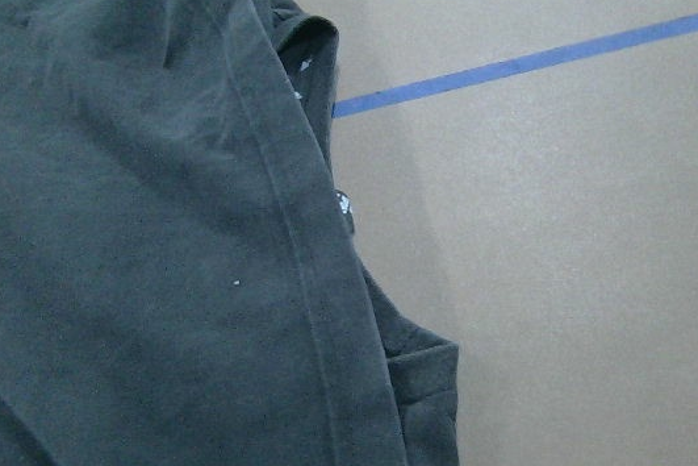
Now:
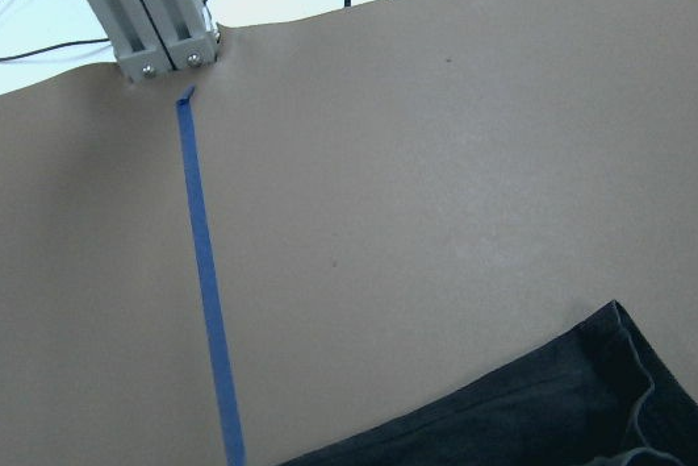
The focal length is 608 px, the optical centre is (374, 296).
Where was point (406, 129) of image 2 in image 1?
out of view
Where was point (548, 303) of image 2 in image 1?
out of view
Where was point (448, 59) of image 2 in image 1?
out of view
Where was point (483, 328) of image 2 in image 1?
out of view
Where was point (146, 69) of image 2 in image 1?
out of view
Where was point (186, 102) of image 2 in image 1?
out of view
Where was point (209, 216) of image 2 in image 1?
out of view
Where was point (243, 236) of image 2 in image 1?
out of view
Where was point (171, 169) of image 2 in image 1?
out of view
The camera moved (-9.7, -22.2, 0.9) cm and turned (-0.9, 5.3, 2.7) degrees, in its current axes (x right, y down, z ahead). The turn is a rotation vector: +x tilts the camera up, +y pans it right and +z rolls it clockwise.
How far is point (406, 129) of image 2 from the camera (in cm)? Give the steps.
Match in image 1: out of view, so can't triangulate
Depth by eye ≈ 39.6 cm
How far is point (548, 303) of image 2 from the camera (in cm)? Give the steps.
Match in image 1: out of view, so can't triangulate
Depth by eye ≈ 33.1 cm
